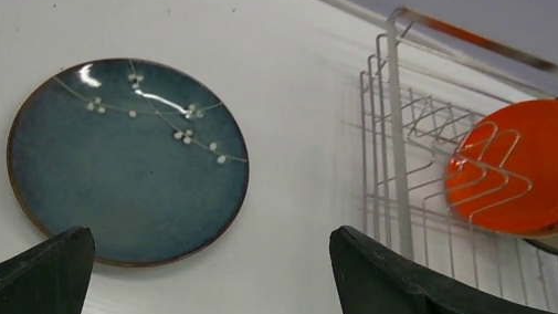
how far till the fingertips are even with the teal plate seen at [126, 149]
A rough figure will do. 8 inches
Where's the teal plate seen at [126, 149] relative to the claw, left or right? left
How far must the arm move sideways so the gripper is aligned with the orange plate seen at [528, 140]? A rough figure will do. 12 inches to the right
